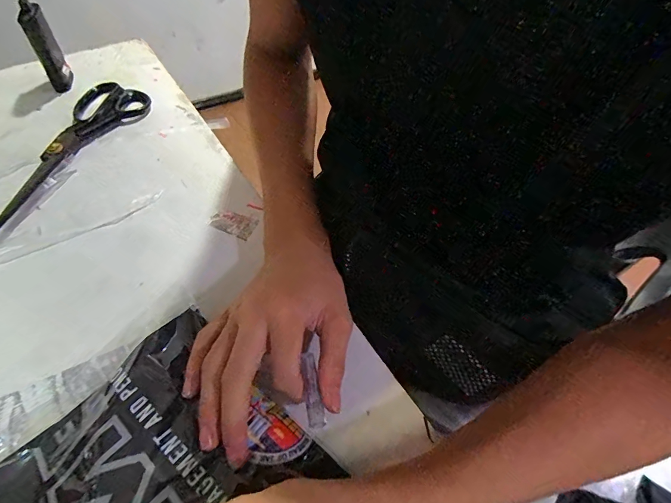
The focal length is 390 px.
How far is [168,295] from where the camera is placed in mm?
322

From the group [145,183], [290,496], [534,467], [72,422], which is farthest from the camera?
[145,183]

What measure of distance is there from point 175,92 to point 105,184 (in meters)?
0.165

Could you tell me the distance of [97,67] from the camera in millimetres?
492

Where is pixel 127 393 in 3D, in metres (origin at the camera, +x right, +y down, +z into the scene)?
(-0.136, 0.092, 0.244)

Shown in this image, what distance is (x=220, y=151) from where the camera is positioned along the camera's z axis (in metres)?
0.429

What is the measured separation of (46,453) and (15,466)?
1.7 cm

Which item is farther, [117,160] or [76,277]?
[117,160]

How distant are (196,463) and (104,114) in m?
0.391

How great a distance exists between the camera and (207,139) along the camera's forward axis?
17.14 inches

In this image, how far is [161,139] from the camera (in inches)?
17.02

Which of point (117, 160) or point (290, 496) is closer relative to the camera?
point (290, 496)

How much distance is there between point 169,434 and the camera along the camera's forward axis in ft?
0.759

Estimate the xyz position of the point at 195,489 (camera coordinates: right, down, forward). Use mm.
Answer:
(-81, 137, 219)

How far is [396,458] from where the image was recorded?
0.271 metres

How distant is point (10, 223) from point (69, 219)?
4.7 cm

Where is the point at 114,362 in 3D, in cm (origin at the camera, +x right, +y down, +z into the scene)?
(-17.0, 8.5, 28.6)

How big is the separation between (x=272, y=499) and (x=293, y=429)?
2.94 inches

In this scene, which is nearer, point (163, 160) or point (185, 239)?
point (185, 239)

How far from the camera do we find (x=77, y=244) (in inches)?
13.34

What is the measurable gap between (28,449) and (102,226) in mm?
191

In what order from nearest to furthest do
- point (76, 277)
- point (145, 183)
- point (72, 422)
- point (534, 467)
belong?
1. point (534, 467)
2. point (72, 422)
3. point (76, 277)
4. point (145, 183)

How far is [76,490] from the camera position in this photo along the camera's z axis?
21.0 cm
